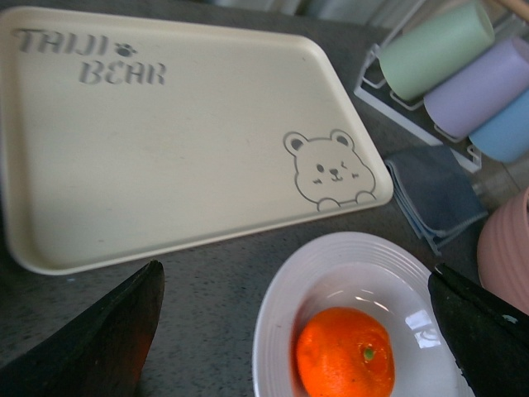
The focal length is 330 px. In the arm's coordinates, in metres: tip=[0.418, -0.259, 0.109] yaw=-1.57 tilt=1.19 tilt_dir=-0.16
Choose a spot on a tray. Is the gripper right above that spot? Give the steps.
Tray: at (166, 165)
Where the gripper would land: (173, 368)
Offset right in the image ≈ -0.039 m
Offset up in the image ≈ 0.166 m
Image right, in the arm's axes = (cos(yaw), sin(yaw)) = (cos(-1.57), sin(-1.57)) = (0.001, -1.000)
Image up, in the arm's axes = (-sin(yaw), cos(yaw)) = (1.000, 0.001)
Move = offset right × image right + offset up × image up = -0.039 × (0.001, -1.000) + 0.166 × (1.000, 0.001) = (0.166, 0.039) m
New position = tip + move = (0.418, -0.259) + (0.166, 0.039) = (0.584, -0.220) m
Length of the move = √(0.166² + 0.039²) = 0.171 m
Lined up (within 0.02 m)? 0.171 ≥ 0.02, so no
